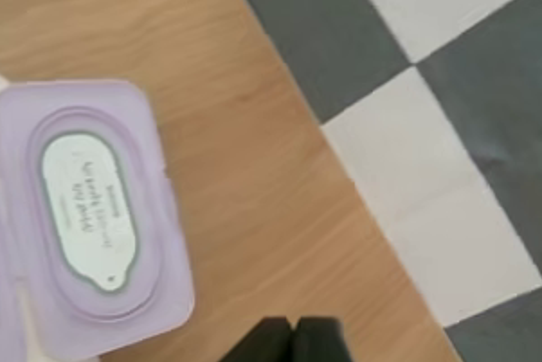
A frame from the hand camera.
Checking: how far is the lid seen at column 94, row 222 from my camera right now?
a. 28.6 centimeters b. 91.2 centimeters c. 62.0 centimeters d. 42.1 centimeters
a. 28.6 centimeters

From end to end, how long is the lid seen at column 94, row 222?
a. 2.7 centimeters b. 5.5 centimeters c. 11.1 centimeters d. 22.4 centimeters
c. 11.1 centimeters

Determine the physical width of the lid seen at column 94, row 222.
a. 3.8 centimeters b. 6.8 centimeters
b. 6.8 centimeters

